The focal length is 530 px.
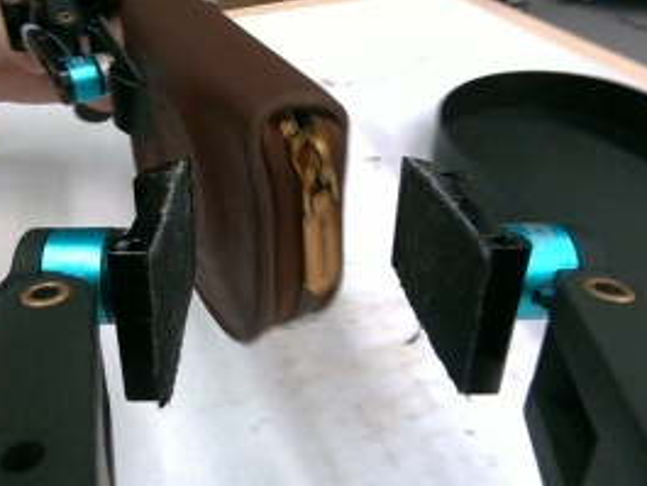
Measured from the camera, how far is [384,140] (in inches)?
14.83

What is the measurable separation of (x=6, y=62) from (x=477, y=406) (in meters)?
0.28

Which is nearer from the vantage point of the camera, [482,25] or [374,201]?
[374,201]

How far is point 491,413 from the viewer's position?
22.4 centimetres

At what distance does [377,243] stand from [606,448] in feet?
0.77

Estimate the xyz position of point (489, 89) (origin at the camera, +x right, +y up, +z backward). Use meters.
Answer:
(0.116, 0.110, -0.392)

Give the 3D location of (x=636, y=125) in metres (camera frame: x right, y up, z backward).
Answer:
(0.205, 0.078, -0.378)

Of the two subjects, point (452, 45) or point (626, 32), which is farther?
point (626, 32)

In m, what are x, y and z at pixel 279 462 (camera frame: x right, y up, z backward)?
(-0.017, -0.083, -0.201)

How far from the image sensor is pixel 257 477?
0.20 m

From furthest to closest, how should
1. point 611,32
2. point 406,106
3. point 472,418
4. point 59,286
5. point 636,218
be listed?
point 611,32
point 406,106
point 636,218
point 472,418
point 59,286

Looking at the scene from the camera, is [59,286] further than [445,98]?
No

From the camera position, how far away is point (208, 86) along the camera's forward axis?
0.14 meters

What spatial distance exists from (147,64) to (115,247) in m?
0.11

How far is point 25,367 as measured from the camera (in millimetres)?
57

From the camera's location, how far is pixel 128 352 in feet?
0.26

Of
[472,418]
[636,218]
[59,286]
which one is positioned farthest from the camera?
[636,218]

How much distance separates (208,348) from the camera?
0.24 metres

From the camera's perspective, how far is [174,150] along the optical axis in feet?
0.53

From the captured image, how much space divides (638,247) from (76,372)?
0.31 metres

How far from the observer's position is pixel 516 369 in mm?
240

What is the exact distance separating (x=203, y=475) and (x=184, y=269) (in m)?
0.13

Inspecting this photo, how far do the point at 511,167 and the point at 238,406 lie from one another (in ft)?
0.78
